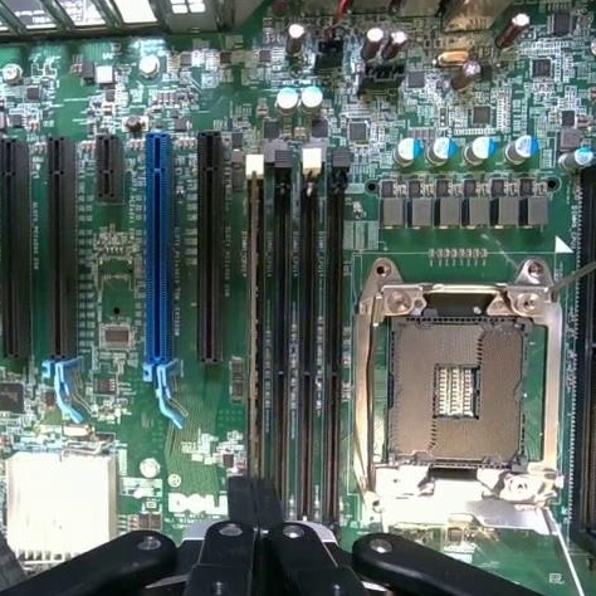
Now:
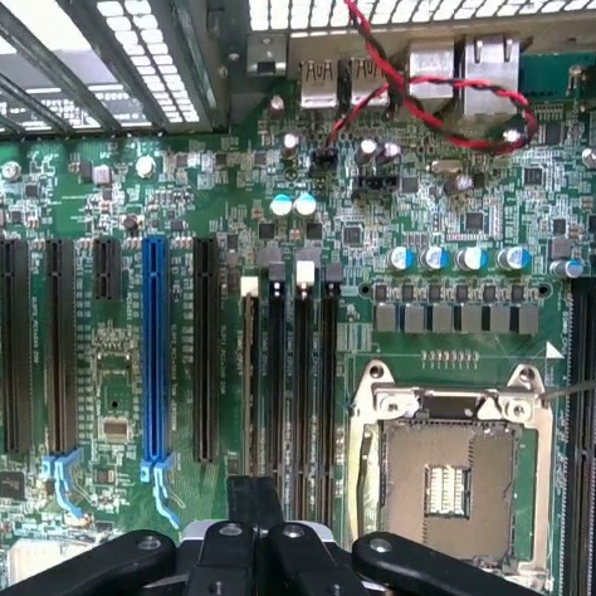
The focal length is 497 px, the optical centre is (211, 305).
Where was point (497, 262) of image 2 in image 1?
[505, 156]
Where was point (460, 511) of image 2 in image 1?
[470, 411]
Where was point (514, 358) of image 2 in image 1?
[523, 254]
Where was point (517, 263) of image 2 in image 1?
[526, 151]
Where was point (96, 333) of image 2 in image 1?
[98, 238]
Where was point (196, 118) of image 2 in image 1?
[202, 8]
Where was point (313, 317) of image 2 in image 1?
[319, 216]
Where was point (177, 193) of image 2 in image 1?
[181, 92]
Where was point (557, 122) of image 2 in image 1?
[566, 12]
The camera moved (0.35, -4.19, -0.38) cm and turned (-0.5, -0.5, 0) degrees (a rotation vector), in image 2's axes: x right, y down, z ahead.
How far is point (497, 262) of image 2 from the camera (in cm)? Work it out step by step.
Match in image 1: (505, 156)
Lens distortion: small
With the camera's turn undone = (505, 156) rotated by (0.5, 0.5, 0) degrees = (512, 150)
Disparity in y = 150 - 262 = -112 px
Pixels from centre = 150 - 305 = -155 px
Depth = (focal length · move down - pixels from centre · move ahead) / disparity = (497 · (-4.19) - (-155) · (-0.38)) / (-112) = (-2082.43 - 58.9) / (-112) = -2141.33 / (-112) = 19.1 cm
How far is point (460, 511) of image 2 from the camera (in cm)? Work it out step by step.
Match in image 1: (470, 411)
Lens distortion: small
With the camera's turn undone = (470, 411) rotated by (0.5, 0.5, 0) degrees = (475, 407)
Disparity in y = 407 - 511 = -104 px
Pixels from centre = 407 - 305 = 102 px
Depth = (focal length · move down - pixels from centre · move ahead) / disparity = (497 · (-4.19) - 102 · (-0.38)) / (-104) = (-2082.43 - (-38.76)) / (-104) = -2043.67 / (-104) = 19.7 cm
